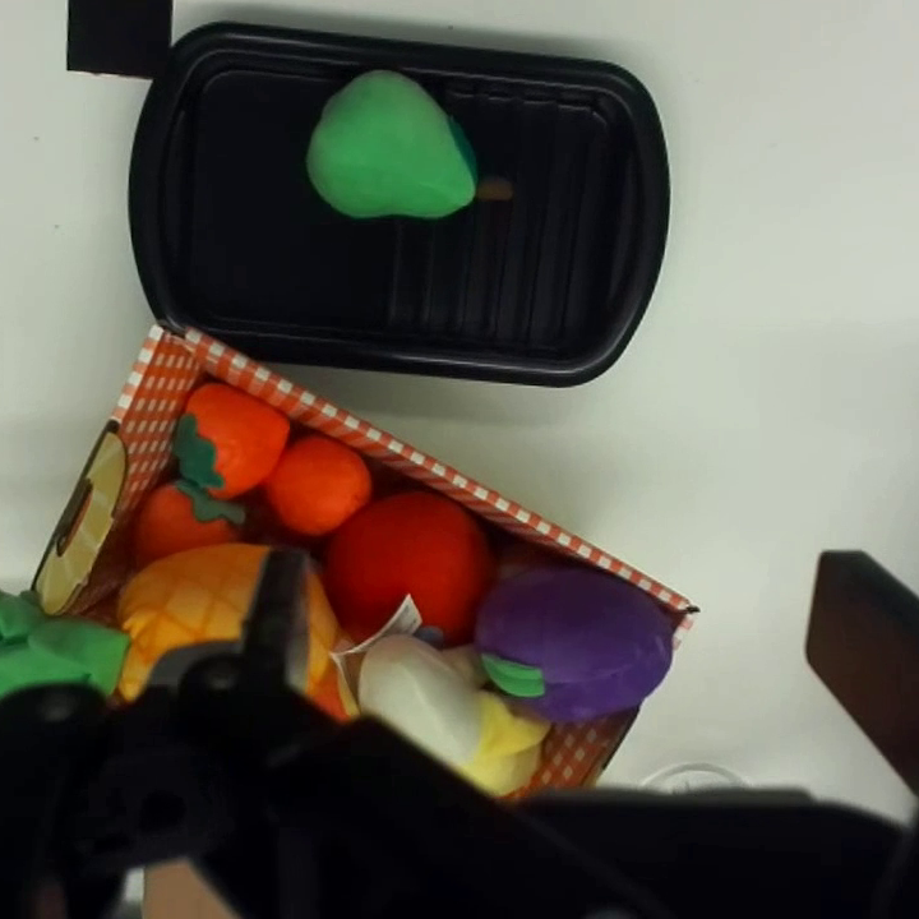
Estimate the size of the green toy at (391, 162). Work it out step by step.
Physical size ≈ 7.4 cm
Edge pixels: (329, 100), (445, 216)
Size in the image = √((445 - 329)² + (216 - 100)²) = 164 px
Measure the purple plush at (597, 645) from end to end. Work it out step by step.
Physical size ≈ 8.3 cm
Edge pixels: (475, 645), (670, 645)
Size in the image = 670 - 475 = 195 px
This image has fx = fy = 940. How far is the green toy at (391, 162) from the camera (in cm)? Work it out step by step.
Distance = focal length · physical size / size in the image = 940 · 7.4 / 164 = 42.4 cm
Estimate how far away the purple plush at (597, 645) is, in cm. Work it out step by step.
Distance = focal length · physical size / size in the image = 940 · 8.3 / 195 = 40.0 cm
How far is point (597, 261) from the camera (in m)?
0.47
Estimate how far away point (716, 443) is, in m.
0.50
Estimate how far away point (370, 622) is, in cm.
42.8
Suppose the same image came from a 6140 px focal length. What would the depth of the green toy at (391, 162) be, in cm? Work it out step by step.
Distance = focal length · physical size / size in the image = 6140 · 7.4 / 164 = 277.0 cm
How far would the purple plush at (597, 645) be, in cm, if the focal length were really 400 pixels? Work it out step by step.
Distance = focal length · physical size / size in the image = 400 · 8.3 / 195 = 17.0 cm
